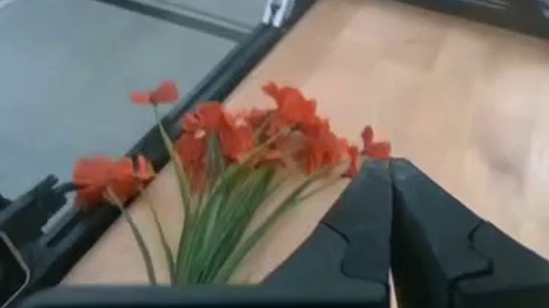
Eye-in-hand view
- please estimate depth for point <54, 48>
- 1790 millimeters.
- Compute the depth difference, point <371, 99> minus point <543, 218>.
- 85 millimeters.
- Tell me how far it is between point <136, 73> and point <371, 99>.
- 1400 millimeters.
- Point <136, 73> nearer to the lens than point <218, 141>? Reply YES or NO.
- NO.
